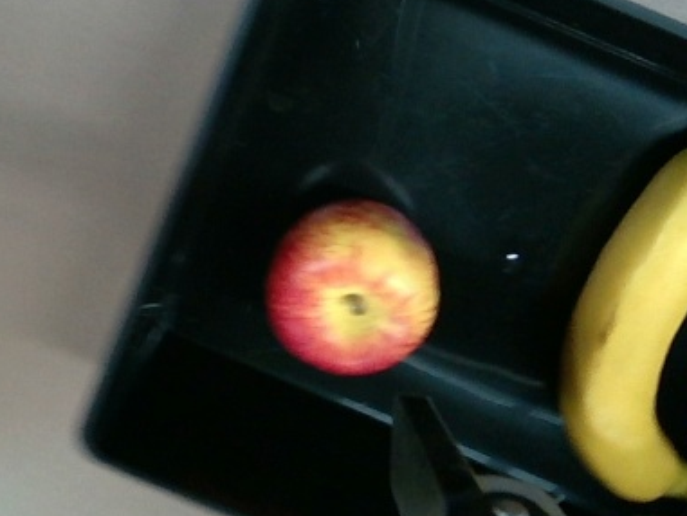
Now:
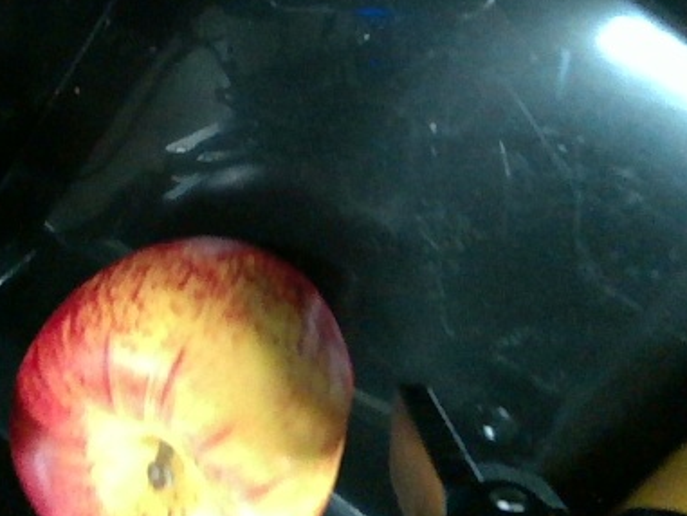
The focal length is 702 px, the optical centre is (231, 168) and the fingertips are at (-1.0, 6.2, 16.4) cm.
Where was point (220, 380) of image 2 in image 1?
[378, 254]
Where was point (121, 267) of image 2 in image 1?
[303, 224]
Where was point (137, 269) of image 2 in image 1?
[313, 221]
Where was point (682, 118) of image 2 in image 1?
[557, 81]
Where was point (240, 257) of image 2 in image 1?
[358, 203]
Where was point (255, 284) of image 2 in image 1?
[374, 212]
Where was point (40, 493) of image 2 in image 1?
[297, 339]
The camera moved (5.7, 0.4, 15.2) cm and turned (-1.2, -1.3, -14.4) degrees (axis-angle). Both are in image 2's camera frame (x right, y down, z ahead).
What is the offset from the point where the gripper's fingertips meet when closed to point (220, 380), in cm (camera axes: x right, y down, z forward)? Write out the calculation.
Match in image 1: (378, 254)
Lens distortion: small
Corrected for the turn = (378, 254) rotated by (1.2, 1.3, 14.4) degrees = (370, 275)
Parallax in x = 370 - 220 = 150 px
Pixels from centre = 370 - 231 = 139 px
Depth = (focal length × move right - pixels from centre × move ahead) / parallax = (702 × 5.7 - 139 × 15.2) / 150 = (4001.4 - 2112.8) / 150 = 1888.6 / 150 = 12.6 cm
Right of the camera = (x - centre x) × depth / focal length = (220 - 231) × 12.6 / 702 = -0.2 cm
Down from the camera = (y - centre y) × depth / focal length = (380 - 168) × 12.6 / 702 = 3.8 cm
Offset = (right, down, depth) - fingertips = (-0.2, 3.8, 12.6) - (-1.0, 6.2, 16.4) = (0.8, -2.4, -3.8) cm
Between the fingers? no
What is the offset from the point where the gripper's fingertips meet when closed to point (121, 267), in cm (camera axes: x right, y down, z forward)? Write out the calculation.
Match in image 1: (303, 224)
Lens distortion: small
Corrected for the turn = (303, 224) rotated by (1.2, 1.3, 14.4) degrees = (304, 228)
Parallax in x = 304 - 121 = 183 px
Pixels from centre = 304 - 231 = 73 px
Depth = (focal length × move right - pixels from centre × move ahead) / parallax = (702 × 5.7 - 73 × 15.2) / 183 = (4001.4 - 1109.6) / 183 = 2891.8 / 183 = 15.8 cm
Right of the camera = (x - centre x) × depth / focal length = (121 - 231) × 15.8 / 702 = -2.5 cm
Down from the camera = (y - centre y) × depth / focal length = (267 - 168) × 15.8 / 702 = 2.2 cm
Offset = (right, down, depth) - fingertips = (-2.5, 2.2, 15.8) - (-1.0, 6.2, 16.4) = (-1.5, -4.0, -0.6) cm
Between the fingers? no
